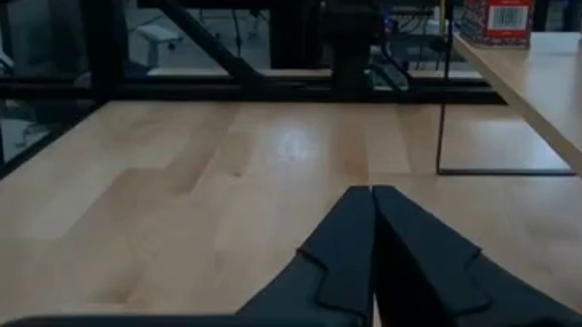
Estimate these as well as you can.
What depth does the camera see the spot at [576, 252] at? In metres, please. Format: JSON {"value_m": 0.394}
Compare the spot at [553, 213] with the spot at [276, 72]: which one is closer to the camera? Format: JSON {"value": "spot at [553, 213]"}
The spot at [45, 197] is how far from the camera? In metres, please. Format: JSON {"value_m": 0.510}
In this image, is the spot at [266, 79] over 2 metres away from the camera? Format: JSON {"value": false}
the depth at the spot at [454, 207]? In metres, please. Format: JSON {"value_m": 0.461}
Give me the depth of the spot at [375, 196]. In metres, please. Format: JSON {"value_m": 0.100}
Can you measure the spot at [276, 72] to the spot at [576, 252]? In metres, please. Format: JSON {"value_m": 0.585}
